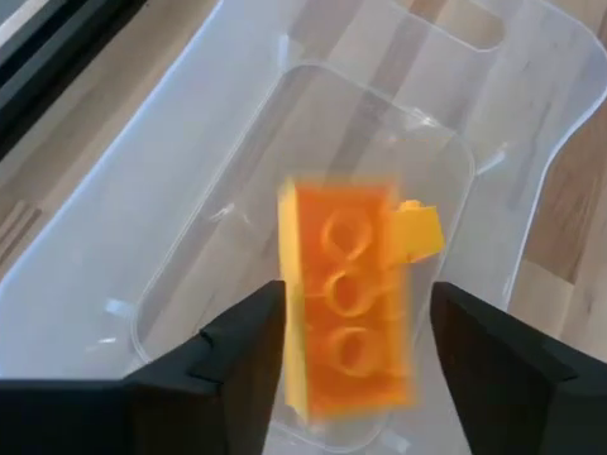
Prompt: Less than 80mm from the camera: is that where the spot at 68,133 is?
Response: No

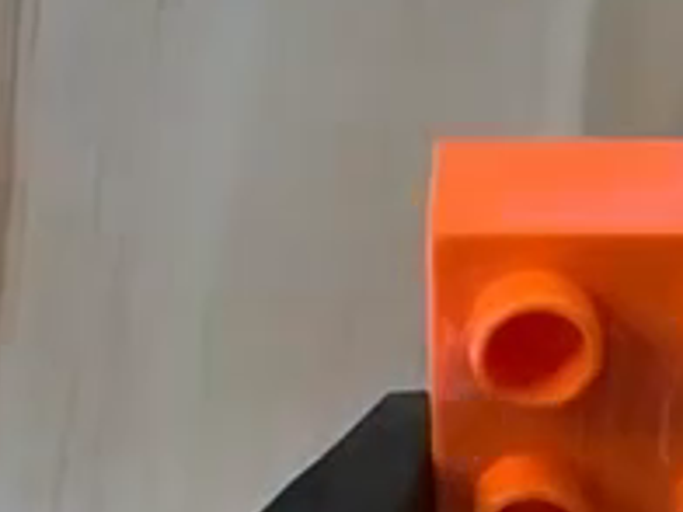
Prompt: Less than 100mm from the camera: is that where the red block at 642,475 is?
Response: Yes

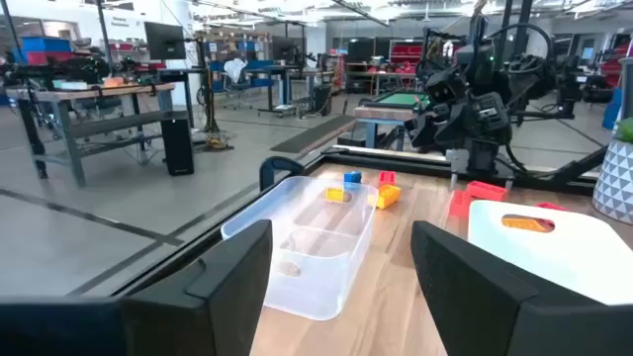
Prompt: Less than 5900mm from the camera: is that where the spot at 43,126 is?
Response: Yes

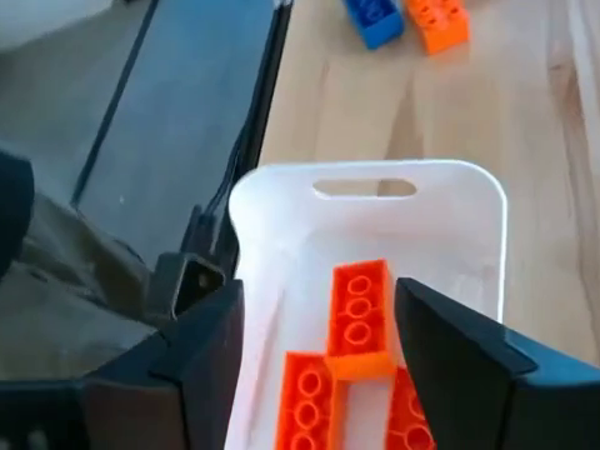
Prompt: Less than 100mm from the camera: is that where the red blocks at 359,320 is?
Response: No

